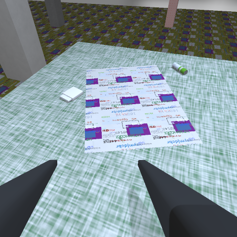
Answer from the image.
Prompt: More than 200 millimetres between the camera and the plug @ x=71, y=94?
Options: No | Yes
Response: Yes

Prompt: Tell me whether the battery @ x=179, y=68 is closer to the camera than point x=46, y=194.
Options: No | Yes
Response: No

Prompt: What distance is point x=64, y=145 from the camera at?
Options: 164 millimetres | 1050 millimetres | 304 millimetres | 565 millimetres
Response: 304 millimetres

Prompt: depth from camera for point x=82, y=58
Options: 1195 millimetres | 2564 millimetres | 5504 millimetres | 557 millimetres
Response: 557 millimetres

Prompt: Let me know the depth of point x=19, y=67.
Options: 3033 millimetres | 1665 millimetres | 5525 millimetres
Response: 1665 millimetres

Prompt: In the actual world, the battery @ x=179, y=68 is how far from the plug @ x=71, y=94?
Options: 89 millimetres | 305 millimetres | 165 millimetres | 48 millimetres
Response: 305 millimetres

Prompt: How far away does point x=228, y=198 sit from the point where this was shot?
Options: 247 millimetres | 138 millimetres
Response: 247 millimetres

